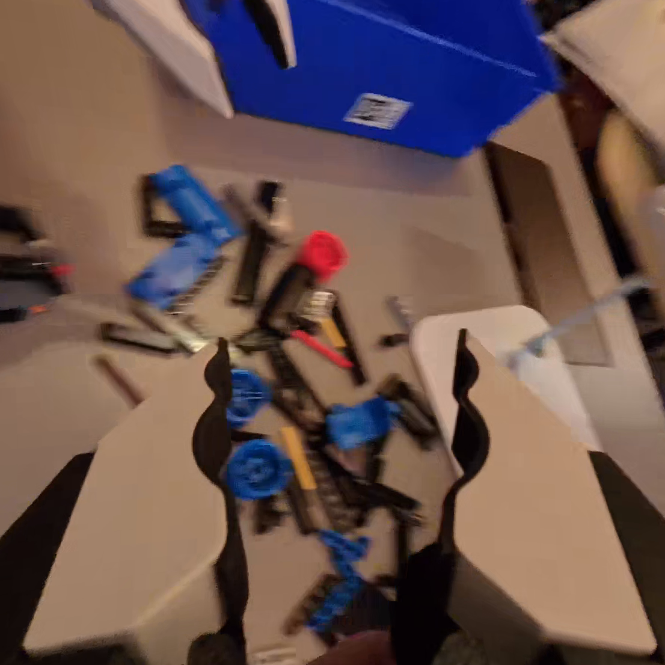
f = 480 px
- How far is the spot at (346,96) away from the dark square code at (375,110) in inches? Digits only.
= 1.3
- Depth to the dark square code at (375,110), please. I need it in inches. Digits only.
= 16.0
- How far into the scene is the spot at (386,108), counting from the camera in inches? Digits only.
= 16.0
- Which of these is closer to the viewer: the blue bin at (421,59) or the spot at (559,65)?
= blue bin at (421,59)
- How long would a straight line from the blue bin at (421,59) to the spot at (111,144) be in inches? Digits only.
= 8.6
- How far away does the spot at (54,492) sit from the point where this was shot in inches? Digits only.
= 3.1
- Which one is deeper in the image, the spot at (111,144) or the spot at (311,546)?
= spot at (111,144)
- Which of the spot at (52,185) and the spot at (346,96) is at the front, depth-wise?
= spot at (52,185)
